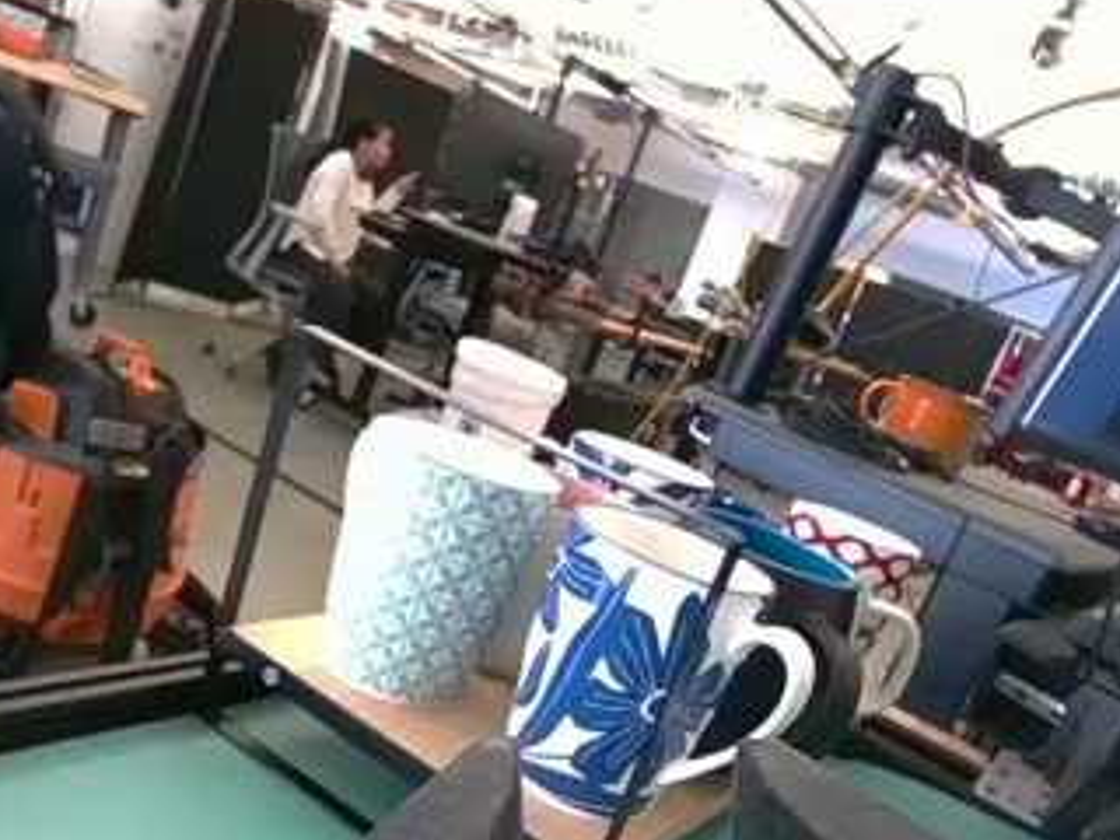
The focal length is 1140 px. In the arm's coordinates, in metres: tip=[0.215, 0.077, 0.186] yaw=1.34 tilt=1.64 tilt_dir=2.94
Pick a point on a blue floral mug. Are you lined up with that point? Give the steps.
Blue floral mug: at (624, 663)
Where the gripper would land if lowered vertically: below the picture
Offset right in the picture ≈ 0.053 m
Offset up in the picture ≈ 0.283 m
Picture right, in the arm's axes = (cos(yaw), sin(yaw)) = (cos(1.34), sin(1.34)) = (0.229, 0.973)
Picture up, in the arm's axes = (-sin(yaw), cos(yaw)) = (-0.973, 0.229)
Move = offset right × picture right + offset up × picture up = 0.053 × (0.229, 0.973) + 0.283 × (-0.973, 0.229) = (-0.263, 0.116) m
Target = tip + move = (0.215, 0.077) + (-0.263, 0.116) = (-0.048, 0.193) m
Length of the move = √((-0.263)² + 0.116²) = 0.287 m
Lined up (within 0.02 m)? 0.287 ≥ 0.02, so no
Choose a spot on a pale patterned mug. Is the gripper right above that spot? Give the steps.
Pale patterned mug: at (439, 554)
Where the gripper would land if lowered vertically: below the picture
Offset right in the picture ≈ -0.022 m
Offset up in the picture ≈ 0.328 m
Picture right, in the arm's axes = (cos(yaw), sin(yaw)) = (cos(1.34), sin(1.34)) = (0.229, 0.973)
Picture up, in the arm's axes = (-sin(yaw), cos(yaw)) = (-0.973, 0.229)
Move = offset right × picture right + offset up × picture up = -0.022 × (0.229, 0.973) + 0.328 × (-0.973, 0.229) = (-0.324, 0.054) m
Target = tip + move = (0.215, 0.077) + (-0.324, 0.054) = (-0.109, 0.131) m
Length of the move = √((-0.324)² + 0.054²) = 0.328 m
Lined up (within 0.02 m)? 0.328 ≥ 0.02, so no
